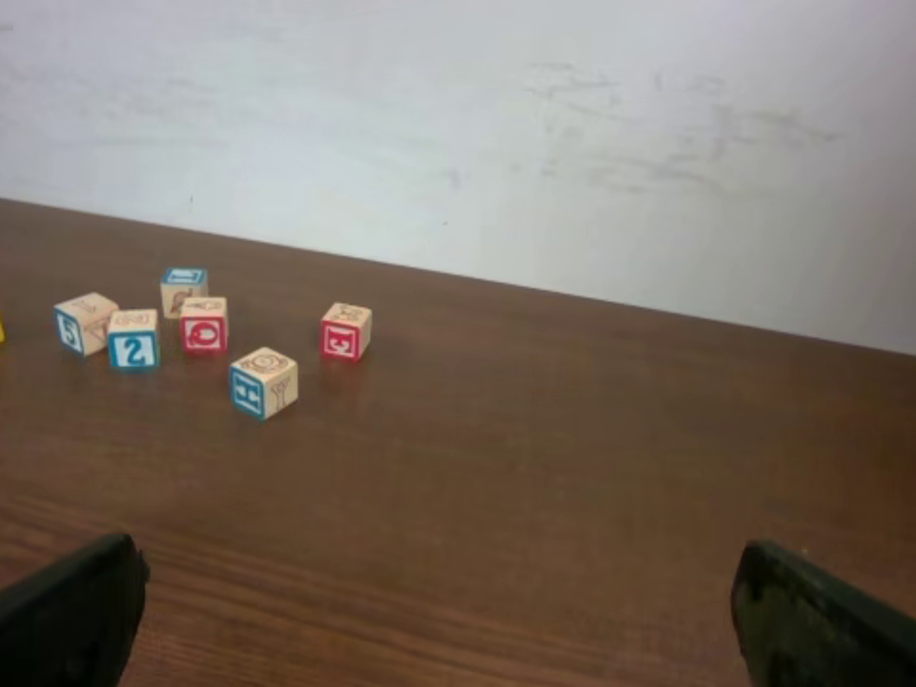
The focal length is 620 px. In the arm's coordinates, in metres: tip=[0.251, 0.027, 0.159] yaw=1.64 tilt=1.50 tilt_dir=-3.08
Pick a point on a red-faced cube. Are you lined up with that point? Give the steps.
Red-faced cube: at (350, 317)
Where the gripper would land if lowered straight down: below the image
Gap right in the image ≈ -0.049 m
Gap up in the image ≈ 0.348 m
Image right, in the arm's axes = (cos(yaw), sin(yaw)) = (cos(1.64), sin(1.64)) = (-0.069, 0.998)
Image up, in the arm's axes = (-sin(yaw), cos(yaw)) = (-0.998, -0.069)
Move = gap right × image right + gap up × image up = -0.049 × (-0.069, 0.998) + 0.348 × (-0.998, -0.069) = (-0.344, -0.073) m
Goal = tip + move = (0.251, 0.027) + (-0.344, -0.073) = (-0.093, -0.046) m
Distance to move = √((-0.344)² + (-0.073)²) = 0.352 m
Lined up (within 0.02 m)? 0.352 ≥ 0.02, so no
